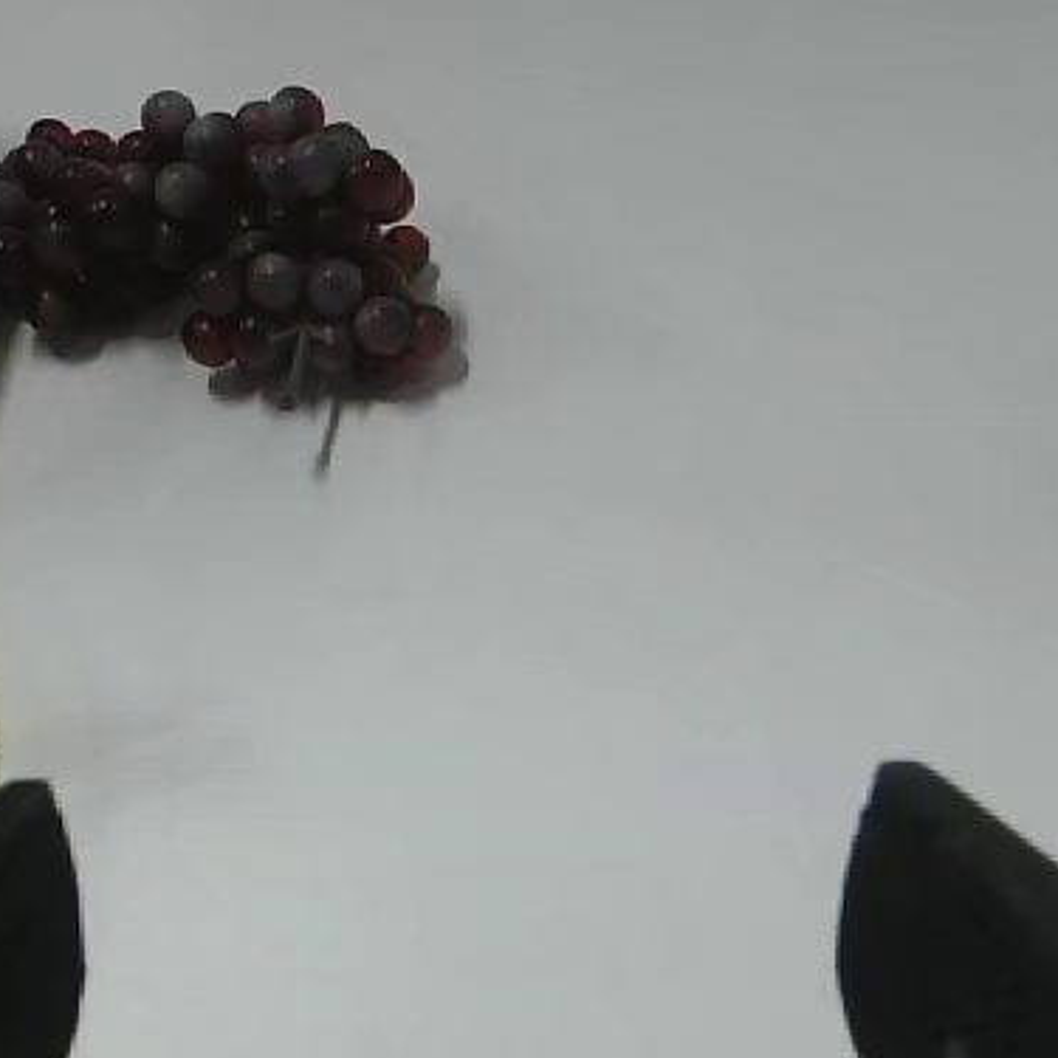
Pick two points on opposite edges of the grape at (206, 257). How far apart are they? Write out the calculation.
Physical span ≈ 9.7 cm
Edges: (166, 92), (240, 397)
Span in the image = sqrt((240 - 166)^2 + (397 - 92)^2) = 314 px
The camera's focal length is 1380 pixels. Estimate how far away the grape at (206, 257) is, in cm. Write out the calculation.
Distance from the camera = focal length * physical span / span in the image = 1380 * 9.7 / 314 = 42.6 cm
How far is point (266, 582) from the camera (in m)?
0.405
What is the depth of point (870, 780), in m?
0.362
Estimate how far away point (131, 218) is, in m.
0.433
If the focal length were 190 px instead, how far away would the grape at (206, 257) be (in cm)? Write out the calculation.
Distance from the camera = focal length * physical span / span in the image = 190 * 9.7 / 314 = 5.9 cm
